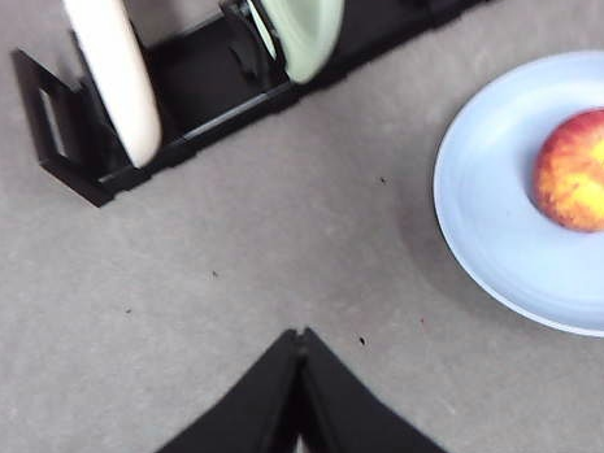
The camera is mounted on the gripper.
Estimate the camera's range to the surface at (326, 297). Around 42.1 cm.
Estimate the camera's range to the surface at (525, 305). Around 37.0 cm.
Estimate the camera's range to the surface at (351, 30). Around 49.9 cm.
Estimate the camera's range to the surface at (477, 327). Around 39.0 cm.
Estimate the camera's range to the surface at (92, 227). Around 48.9 cm.
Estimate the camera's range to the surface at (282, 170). Around 46.8 cm.
